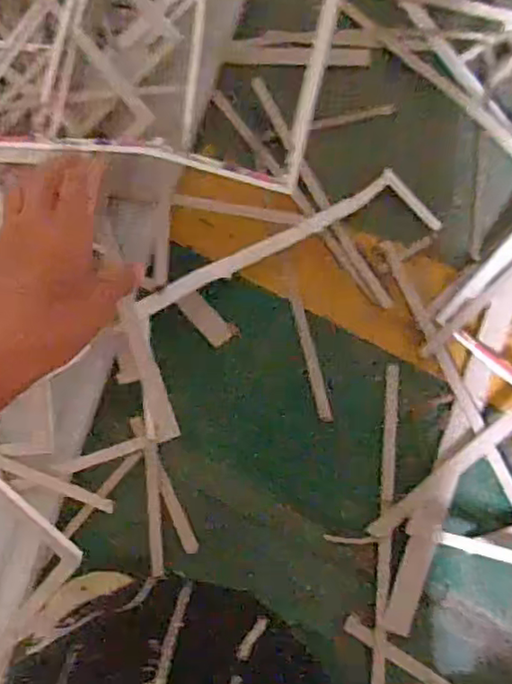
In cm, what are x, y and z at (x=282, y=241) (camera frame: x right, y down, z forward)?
(2.3, -9.0, 57.8)

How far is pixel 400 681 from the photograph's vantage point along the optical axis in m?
0.505

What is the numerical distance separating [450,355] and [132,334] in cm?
28.9

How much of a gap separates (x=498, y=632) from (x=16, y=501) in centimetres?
43.0

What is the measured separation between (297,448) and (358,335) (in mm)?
120

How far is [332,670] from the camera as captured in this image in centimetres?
50.3

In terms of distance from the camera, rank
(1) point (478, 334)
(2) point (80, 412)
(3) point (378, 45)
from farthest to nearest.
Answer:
(3) point (378, 45) > (1) point (478, 334) > (2) point (80, 412)

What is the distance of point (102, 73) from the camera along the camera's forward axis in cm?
49.1

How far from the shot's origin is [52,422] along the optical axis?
496 millimetres

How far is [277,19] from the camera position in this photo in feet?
2.091

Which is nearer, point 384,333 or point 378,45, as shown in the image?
point 384,333

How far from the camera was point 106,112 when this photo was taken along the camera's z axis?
0.501 metres

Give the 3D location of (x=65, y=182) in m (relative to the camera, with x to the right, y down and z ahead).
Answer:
(-0.111, -0.091, 0.359)

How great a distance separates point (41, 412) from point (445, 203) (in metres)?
0.425

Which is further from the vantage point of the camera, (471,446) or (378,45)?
(378,45)

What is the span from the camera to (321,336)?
57.6cm

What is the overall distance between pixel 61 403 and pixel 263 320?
19.8 centimetres

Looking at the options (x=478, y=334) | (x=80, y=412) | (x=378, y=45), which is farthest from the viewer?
(x=378, y=45)

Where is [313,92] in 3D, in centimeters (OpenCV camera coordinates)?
(4.0, -17.8, 46.7)

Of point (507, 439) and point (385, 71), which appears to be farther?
point (385, 71)

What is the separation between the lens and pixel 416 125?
642mm

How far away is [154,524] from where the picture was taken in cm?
52.1

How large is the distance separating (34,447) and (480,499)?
39.2 centimetres
